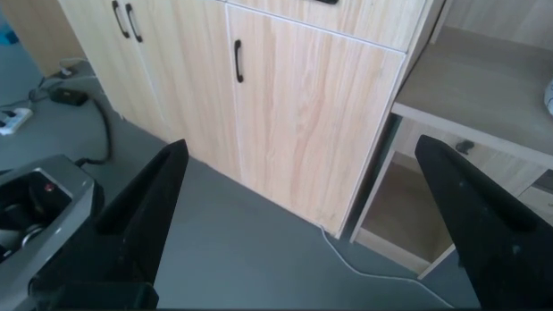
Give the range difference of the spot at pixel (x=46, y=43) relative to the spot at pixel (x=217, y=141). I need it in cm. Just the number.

51.4

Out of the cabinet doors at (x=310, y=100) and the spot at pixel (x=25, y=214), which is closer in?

cabinet doors at (x=310, y=100)

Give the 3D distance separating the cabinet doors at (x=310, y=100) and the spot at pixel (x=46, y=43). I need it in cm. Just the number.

162.8

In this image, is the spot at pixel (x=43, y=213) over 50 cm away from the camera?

Yes

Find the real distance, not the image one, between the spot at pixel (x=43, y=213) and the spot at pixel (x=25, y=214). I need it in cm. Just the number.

7.9

